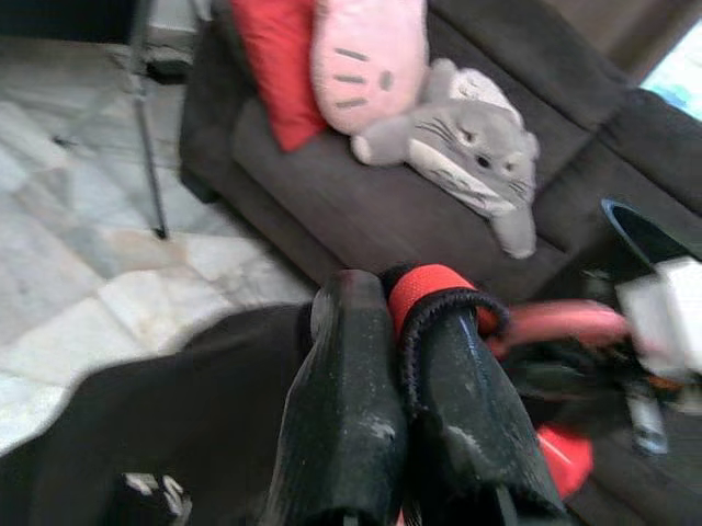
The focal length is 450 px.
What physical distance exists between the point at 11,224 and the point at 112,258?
0.202m

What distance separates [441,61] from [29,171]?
3.481 ft

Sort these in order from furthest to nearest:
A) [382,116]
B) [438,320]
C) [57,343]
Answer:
[382,116]
[57,343]
[438,320]

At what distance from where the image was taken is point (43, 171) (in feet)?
3.413

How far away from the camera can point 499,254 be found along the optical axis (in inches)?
44.20

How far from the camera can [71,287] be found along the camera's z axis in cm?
89.4

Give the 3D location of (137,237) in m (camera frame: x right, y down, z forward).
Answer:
(-0.520, -0.061, 1.048)

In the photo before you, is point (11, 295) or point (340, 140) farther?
point (340, 140)

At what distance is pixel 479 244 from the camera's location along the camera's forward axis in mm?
1072

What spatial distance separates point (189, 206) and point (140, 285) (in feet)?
1.046

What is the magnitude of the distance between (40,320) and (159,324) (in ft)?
0.691

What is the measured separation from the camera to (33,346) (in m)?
0.793

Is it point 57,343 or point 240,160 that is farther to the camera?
point 240,160

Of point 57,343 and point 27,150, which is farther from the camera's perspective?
point 27,150

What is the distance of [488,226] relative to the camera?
1.122m

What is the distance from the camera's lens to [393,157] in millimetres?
1043

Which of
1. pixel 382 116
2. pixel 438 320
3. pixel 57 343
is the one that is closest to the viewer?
pixel 438 320

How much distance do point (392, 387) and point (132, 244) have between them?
110.3 cm

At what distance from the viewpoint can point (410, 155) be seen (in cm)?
106.0

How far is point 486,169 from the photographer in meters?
1.059

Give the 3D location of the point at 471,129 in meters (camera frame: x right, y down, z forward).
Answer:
(0.272, -0.314, 1.035)

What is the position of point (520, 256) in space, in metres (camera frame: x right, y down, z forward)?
(0.436, -0.016, 1.163)

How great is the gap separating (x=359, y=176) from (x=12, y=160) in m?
0.808
